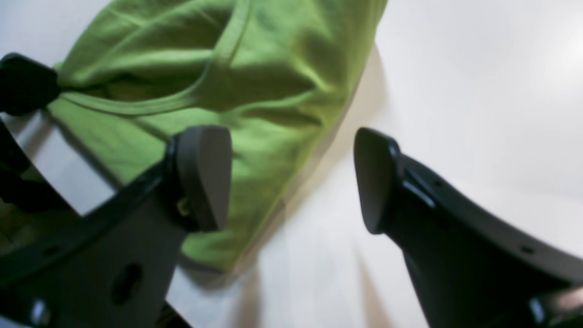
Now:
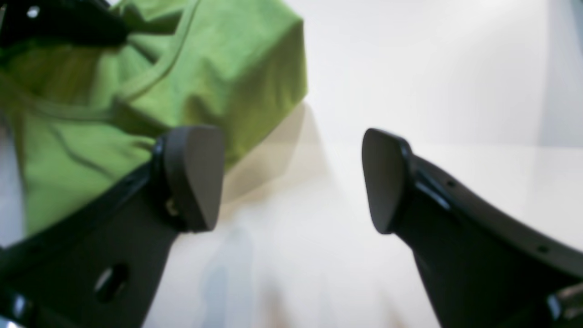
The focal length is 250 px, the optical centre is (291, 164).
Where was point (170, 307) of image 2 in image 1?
out of view
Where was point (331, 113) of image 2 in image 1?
[489, 147]
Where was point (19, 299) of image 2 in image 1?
on the gripper
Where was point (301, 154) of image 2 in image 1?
hidden
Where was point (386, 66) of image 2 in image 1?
[569, 92]
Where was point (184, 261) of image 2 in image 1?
[294, 305]
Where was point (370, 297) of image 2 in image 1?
out of view
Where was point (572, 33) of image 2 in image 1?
out of view
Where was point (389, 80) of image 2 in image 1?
[572, 113]
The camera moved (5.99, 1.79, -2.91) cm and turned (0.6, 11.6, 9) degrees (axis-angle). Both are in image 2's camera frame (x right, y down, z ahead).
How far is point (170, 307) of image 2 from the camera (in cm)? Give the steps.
In image 1: out of view, so can't triangulate
Estimated depth ≈ 16.3 cm
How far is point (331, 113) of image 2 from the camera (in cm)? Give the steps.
In image 1: (489, 147)
Lens distortion: small
With the camera's turn undone = (489, 147) rotated by (-0.6, -11.6, -9) degrees = (413, 128)
Parallax in x = 413 - 331 = 82 px
Pixels from centre = 413 - 291 = 122 px
Depth = (focal length × move right - pixels from centre × move ahead) / parallax = (250 × 5.99 - 122 × (-2.91)) / 82 = (1497.5 - (-355.02)) / 82 = 1852.52 / 82 = 22.6 cm
